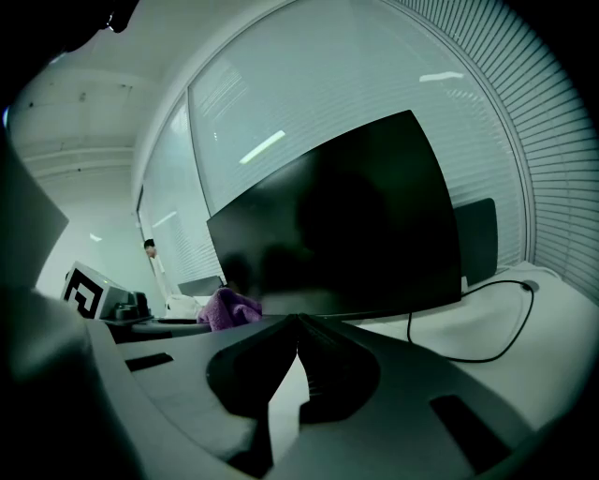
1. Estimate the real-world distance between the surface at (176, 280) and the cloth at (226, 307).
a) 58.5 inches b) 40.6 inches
a
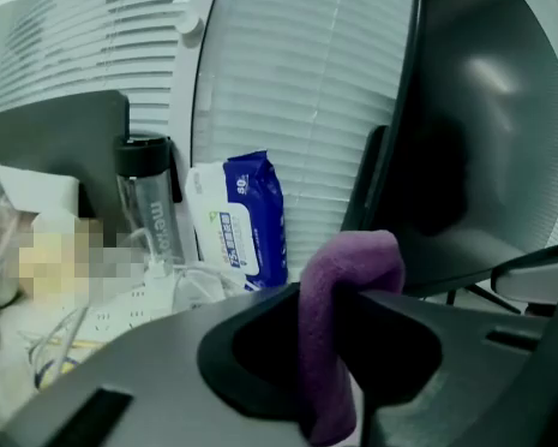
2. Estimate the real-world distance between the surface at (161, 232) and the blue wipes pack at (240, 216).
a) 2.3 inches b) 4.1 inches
b
